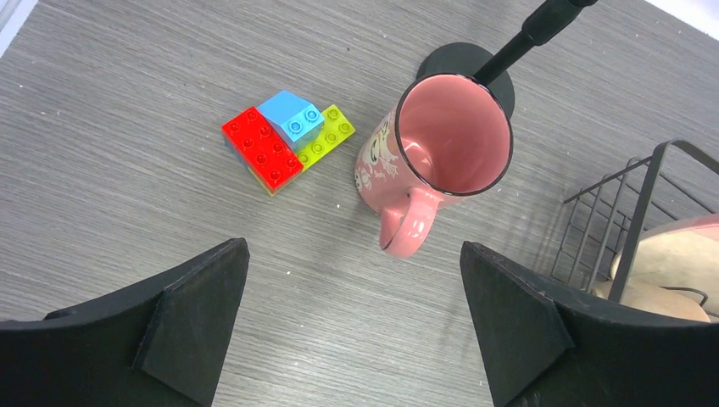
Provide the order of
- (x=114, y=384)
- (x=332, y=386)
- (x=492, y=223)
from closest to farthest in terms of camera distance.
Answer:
(x=114, y=384) → (x=332, y=386) → (x=492, y=223)

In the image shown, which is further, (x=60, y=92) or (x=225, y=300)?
(x=60, y=92)

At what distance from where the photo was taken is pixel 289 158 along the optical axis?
288 mm

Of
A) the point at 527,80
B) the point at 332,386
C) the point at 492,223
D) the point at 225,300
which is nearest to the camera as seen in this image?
the point at 225,300

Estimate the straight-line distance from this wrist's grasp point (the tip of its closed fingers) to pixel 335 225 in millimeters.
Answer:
180

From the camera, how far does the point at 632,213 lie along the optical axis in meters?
0.42

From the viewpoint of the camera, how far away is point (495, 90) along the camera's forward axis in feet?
1.25

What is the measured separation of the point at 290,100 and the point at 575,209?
1.019ft

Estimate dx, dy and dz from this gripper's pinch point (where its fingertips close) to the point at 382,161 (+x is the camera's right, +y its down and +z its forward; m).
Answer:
(0.020, -0.049, 0.111)

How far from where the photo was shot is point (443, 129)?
0.996 ft

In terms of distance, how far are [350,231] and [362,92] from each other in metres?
0.14

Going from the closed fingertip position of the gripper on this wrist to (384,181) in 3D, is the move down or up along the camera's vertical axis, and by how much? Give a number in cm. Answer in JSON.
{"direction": "up", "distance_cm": 3.6}

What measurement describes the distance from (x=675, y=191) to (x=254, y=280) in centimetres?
49.8

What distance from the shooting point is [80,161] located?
0.29 metres

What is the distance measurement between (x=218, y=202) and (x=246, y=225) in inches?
1.19

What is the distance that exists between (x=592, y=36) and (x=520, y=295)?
497 mm

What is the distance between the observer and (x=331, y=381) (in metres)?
0.30

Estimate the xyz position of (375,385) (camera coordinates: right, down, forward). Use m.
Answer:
(0.013, 0.155, 0.311)

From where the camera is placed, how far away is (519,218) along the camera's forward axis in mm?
378

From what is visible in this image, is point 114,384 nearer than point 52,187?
Yes

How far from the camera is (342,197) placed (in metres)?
0.34

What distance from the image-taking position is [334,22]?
367mm

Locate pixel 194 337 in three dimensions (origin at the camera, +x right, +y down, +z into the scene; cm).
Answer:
(-4.6, 3.7, 10.2)

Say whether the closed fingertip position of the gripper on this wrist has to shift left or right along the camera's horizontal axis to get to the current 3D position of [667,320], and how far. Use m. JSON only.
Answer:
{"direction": "right", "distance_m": 0.062}

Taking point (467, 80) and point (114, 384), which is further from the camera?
point (467, 80)

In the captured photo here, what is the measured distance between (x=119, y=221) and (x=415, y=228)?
0.758 feet

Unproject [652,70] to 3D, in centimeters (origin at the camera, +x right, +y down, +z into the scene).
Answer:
(38.1, -17.4, 47.0)
